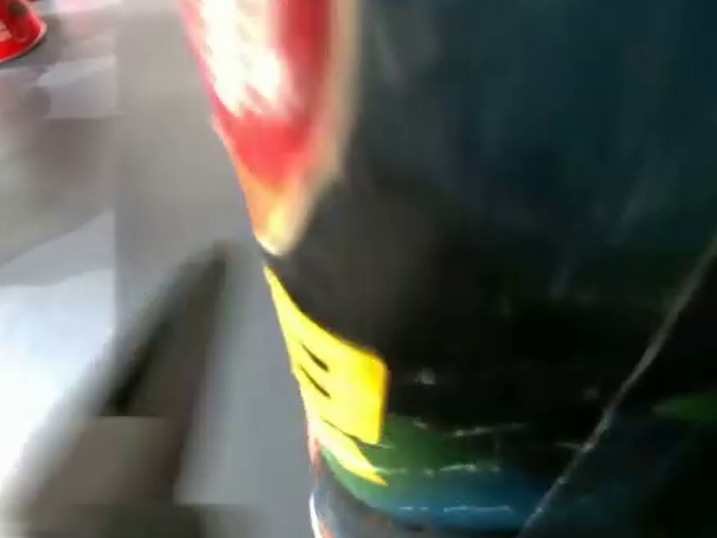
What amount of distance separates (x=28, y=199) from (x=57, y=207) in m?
0.019

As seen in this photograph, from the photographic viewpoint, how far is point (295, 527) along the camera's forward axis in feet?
0.582

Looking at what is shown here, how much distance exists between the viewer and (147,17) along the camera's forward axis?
0.394 m

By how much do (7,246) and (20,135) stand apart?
88mm

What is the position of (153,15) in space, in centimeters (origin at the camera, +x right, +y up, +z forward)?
(-15.0, 18.6, 39.3)

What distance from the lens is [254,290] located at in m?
0.237

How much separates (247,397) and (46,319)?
102 mm

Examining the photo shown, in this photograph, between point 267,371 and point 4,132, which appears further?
point 4,132

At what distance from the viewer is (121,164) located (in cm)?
29.2

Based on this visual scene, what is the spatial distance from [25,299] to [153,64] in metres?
0.183

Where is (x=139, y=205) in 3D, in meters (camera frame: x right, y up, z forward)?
(-0.111, 0.032, 0.272)

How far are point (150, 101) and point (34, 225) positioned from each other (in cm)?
10.3

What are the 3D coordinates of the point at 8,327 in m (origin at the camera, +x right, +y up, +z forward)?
(-0.152, -0.026, 0.234)

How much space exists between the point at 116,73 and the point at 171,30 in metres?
0.059

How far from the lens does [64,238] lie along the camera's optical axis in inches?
10.35

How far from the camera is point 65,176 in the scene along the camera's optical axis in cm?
28.9

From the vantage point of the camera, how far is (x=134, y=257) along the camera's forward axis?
25.2cm

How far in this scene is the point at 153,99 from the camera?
0.324 m

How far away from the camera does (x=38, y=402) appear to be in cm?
21.1
